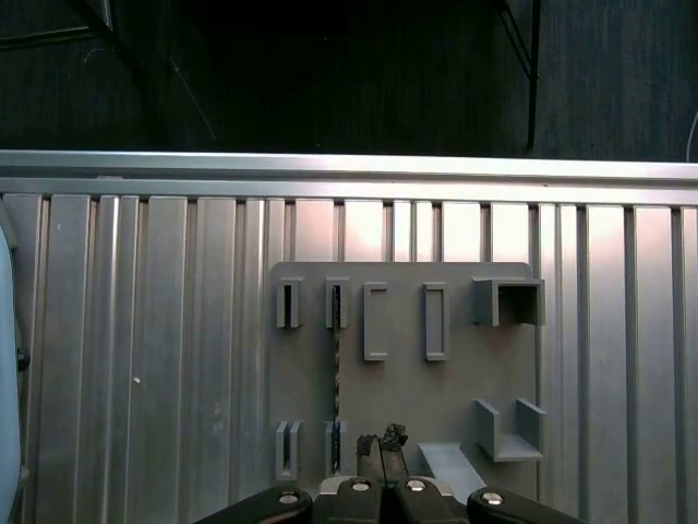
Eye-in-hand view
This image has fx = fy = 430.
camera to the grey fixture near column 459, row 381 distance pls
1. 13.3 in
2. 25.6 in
1
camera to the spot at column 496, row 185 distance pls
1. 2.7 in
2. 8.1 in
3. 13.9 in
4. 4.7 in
3
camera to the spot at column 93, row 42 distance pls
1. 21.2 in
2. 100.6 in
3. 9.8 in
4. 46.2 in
4
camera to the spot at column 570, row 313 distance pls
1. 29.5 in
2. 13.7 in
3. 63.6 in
2
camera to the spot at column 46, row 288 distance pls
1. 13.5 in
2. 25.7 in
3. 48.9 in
1
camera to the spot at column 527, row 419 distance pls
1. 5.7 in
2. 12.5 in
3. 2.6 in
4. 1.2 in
2
